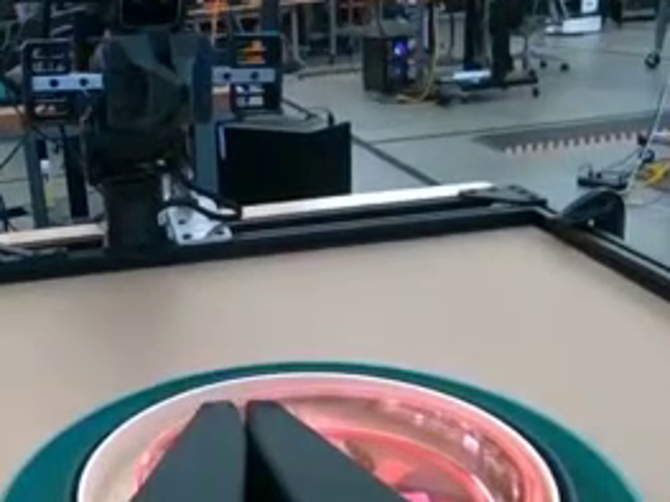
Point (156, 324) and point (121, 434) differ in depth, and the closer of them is point (121, 434).
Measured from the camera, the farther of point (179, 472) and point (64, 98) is point (64, 98).
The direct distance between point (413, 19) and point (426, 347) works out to 476.4cm.
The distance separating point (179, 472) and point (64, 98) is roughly 53.4cm.
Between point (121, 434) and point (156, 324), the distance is 26.1cm.
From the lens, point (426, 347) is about 56.5cm away.
